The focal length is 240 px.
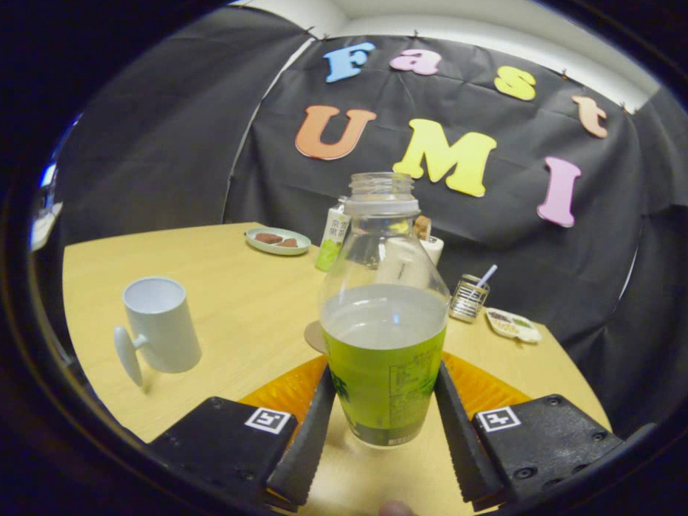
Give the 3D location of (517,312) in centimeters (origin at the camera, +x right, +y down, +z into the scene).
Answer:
(56.5, 21.0, 61.4)

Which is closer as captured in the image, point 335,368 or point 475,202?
point 335,368

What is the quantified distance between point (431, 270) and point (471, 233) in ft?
2.16

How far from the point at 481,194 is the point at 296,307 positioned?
2.104ft

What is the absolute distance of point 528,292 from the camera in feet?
1.94

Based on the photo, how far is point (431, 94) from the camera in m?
0.63

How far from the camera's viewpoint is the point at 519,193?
0.57 m

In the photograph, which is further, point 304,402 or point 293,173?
point 293,173

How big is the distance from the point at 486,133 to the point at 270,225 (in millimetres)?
886

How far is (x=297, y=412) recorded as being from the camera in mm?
80

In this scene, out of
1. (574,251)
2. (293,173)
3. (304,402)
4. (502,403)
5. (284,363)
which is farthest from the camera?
(293,173)

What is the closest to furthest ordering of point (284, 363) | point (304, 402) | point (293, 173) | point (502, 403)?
point (502, 403) → point (304, 402) → point (284, 363) → point (293, 173)

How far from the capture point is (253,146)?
2.991 feet

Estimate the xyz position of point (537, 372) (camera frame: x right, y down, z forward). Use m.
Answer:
(0.325, 0.237, 0.261)

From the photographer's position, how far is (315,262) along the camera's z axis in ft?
1.87

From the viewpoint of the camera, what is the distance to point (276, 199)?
34.79 inches

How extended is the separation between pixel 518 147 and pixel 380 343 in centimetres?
85.3

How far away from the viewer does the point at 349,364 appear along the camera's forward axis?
97 mm

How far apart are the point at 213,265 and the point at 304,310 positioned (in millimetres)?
241

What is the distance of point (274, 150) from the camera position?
2.842 ft

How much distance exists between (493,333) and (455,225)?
0.40 metres

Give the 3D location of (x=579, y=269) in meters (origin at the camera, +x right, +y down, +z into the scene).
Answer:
(0.774, 0.042, 0.491)

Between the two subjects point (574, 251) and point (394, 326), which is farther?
point (574, 251)
